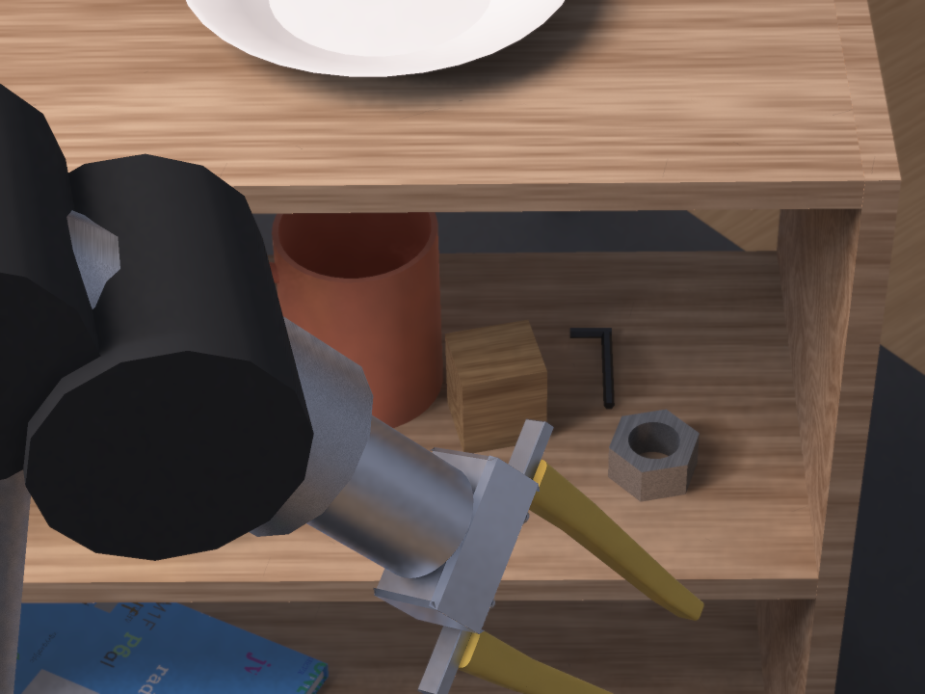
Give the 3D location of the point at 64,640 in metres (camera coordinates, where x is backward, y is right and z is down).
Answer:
(-1.403, -0.228, 0.168)

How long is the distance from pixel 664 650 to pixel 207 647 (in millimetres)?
261

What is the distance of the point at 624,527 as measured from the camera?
1155mm

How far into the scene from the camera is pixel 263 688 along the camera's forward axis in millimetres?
1374

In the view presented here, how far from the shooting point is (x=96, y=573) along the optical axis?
114.1 cm

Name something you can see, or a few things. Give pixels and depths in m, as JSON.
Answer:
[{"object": "nut", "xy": [653, 439], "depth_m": 1.185}]

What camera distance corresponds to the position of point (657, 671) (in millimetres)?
1393

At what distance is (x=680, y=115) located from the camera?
1002mm

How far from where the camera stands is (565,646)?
140.8 cm

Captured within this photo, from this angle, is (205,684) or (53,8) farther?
(205,684)

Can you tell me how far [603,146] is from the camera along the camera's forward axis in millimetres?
988

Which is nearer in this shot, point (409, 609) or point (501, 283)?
point (409, 609)

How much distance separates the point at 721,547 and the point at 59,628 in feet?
1.463

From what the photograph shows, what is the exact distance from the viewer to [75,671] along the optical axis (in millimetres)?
1386

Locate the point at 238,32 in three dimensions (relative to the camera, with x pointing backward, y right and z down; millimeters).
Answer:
(-1022, -93, -131)

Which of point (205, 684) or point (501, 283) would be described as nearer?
point (501, 283)

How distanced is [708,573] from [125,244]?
17.63 inches

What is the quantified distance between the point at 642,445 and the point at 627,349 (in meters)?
0.074
